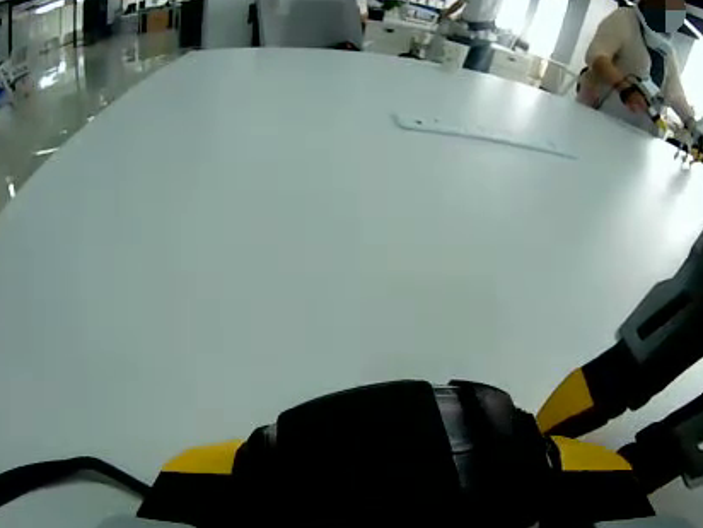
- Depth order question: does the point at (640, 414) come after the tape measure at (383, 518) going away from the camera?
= Yes
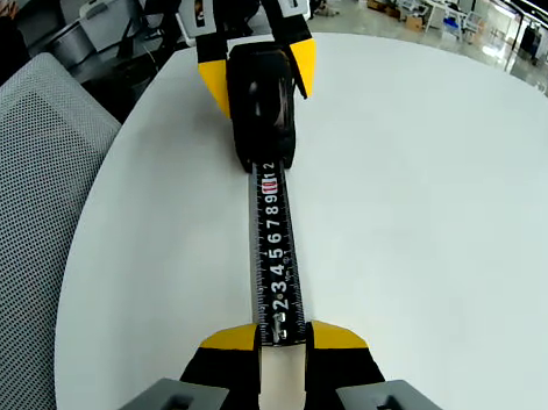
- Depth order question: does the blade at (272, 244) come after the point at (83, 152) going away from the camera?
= No
